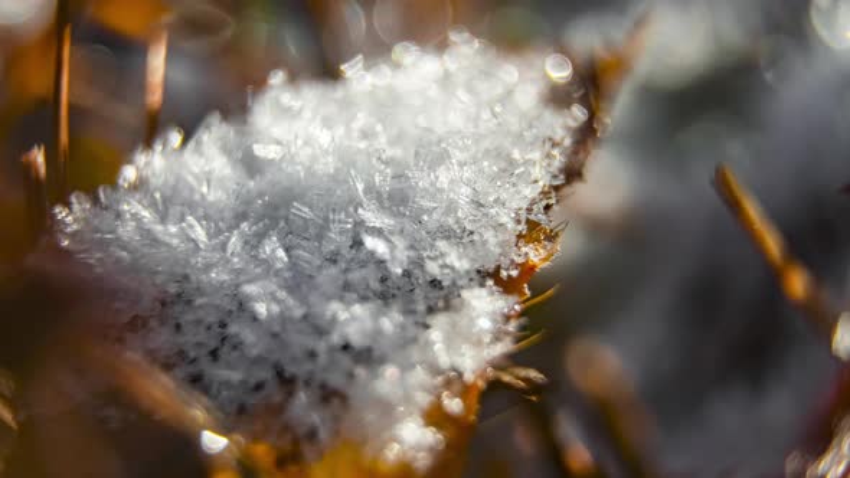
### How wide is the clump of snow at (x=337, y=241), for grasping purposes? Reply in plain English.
Best guess: 2.8 centimeters.

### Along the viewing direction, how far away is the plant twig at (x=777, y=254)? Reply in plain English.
Estimated at 8.1 centimeters.

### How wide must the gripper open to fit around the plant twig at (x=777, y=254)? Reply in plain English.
Looks like 0.2 centimeters.

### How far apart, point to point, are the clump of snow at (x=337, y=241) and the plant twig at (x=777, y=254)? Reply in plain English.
roughly 4.0 centimeters

